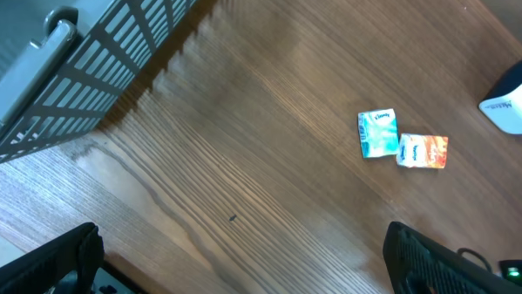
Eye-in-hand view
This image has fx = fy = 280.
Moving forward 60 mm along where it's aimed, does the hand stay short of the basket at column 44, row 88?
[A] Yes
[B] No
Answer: A
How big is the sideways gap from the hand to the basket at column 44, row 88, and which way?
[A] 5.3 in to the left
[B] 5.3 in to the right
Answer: A
